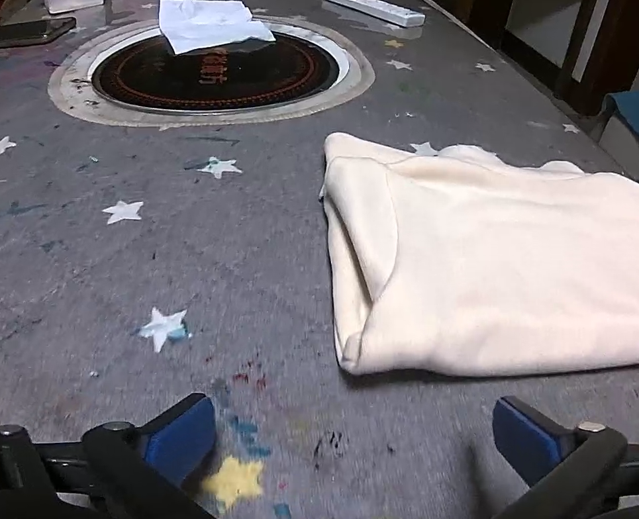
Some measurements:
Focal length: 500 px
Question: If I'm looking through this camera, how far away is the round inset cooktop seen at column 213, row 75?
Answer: roughly 422 mm

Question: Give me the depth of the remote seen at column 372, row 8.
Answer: roughly 606 mm

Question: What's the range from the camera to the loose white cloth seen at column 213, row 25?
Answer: roughly 515 mm

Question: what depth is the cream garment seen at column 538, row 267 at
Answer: roughly 225 mm

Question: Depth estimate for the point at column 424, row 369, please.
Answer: roughly 187 mm

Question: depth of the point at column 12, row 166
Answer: roughly 290 mm

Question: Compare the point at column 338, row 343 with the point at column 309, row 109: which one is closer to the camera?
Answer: the point at column 338, row 343

